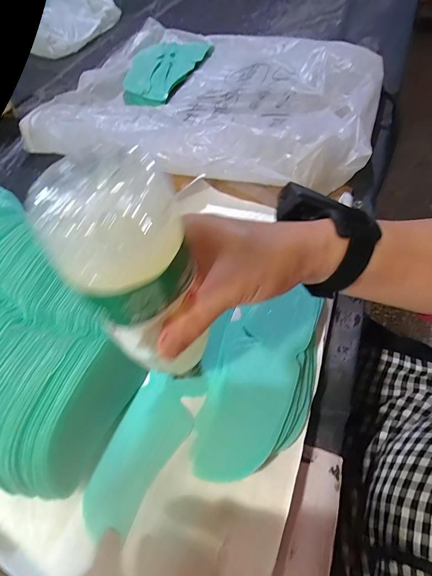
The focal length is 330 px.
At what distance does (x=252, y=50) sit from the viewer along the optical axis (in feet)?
2.244

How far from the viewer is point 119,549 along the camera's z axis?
0.199 metres

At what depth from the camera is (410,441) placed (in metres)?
0.354

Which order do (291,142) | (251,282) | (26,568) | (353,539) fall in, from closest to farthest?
(251,282), (26,568), (353,539), (291,142)

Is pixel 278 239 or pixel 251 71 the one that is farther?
pixel 251 71

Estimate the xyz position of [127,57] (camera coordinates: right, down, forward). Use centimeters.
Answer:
(-18.1, -47.4, 68.6)

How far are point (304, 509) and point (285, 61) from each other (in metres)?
0.694

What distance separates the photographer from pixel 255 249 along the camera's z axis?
0.709ft

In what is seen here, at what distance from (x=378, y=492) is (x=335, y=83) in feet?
1.970

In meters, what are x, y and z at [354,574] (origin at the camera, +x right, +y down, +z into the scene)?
(0.137, 0.282, 0.329)

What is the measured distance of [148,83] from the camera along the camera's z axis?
1.966ft

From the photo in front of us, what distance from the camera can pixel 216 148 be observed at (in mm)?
448

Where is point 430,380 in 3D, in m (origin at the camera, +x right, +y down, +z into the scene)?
(0.280, 0.121, 0.435)

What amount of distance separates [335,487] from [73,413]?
0.757 ft

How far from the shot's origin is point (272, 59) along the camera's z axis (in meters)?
0.635

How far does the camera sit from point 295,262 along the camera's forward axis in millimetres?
218

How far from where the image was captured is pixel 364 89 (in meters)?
0.546

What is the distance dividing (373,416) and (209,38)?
801 millimetres

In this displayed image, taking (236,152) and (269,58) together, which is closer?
(236,152)

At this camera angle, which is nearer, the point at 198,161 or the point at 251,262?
the point at 251,262

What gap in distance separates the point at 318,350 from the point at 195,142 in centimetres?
31.4

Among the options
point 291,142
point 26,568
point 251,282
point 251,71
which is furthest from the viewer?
point 251,71

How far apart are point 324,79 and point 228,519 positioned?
648mm
